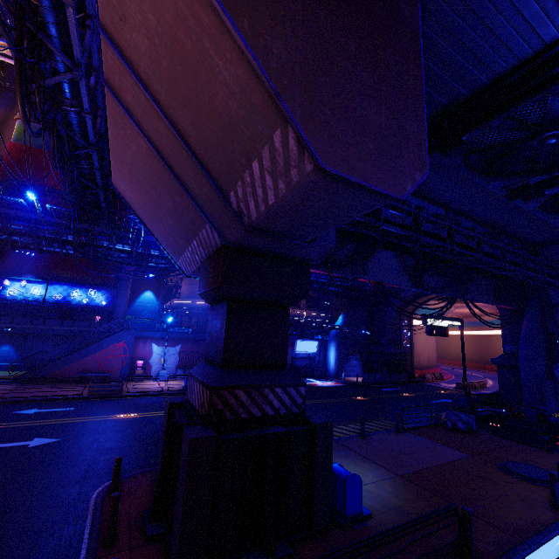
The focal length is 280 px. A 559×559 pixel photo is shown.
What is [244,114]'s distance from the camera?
439 centimetres

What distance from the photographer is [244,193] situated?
5.68 metres

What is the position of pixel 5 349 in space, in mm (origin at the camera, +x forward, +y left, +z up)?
(27375, 26819, -6887)

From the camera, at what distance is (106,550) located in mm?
6367

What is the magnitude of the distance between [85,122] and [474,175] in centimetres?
1745

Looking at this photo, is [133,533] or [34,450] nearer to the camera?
[133,533]

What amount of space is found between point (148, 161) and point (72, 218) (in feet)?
48.0

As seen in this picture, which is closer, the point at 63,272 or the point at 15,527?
the point at 15,527

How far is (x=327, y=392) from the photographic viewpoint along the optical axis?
2700 cm

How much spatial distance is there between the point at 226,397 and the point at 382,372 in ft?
104

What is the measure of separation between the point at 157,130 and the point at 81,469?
11.9 meters

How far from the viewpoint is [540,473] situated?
11.3m

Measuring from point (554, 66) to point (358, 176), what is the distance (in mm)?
7121

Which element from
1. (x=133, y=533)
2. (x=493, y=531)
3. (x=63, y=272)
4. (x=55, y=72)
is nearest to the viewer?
(x=133, y=533)

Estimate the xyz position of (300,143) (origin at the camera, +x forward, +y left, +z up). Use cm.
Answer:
(402, -29, 195)

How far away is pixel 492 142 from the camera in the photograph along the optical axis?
9844 millimetres

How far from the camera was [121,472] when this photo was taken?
10148 millimetres

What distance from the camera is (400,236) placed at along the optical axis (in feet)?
39.8

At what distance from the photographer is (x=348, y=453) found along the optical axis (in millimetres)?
12469

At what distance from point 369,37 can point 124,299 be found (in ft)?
133

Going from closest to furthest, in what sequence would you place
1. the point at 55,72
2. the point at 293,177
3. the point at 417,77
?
the point at 293,177, the point at 417,77, the point at 55,72

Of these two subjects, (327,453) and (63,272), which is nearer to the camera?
(327,453)

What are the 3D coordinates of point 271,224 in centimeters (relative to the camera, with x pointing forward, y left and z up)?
(620, 18, 121)
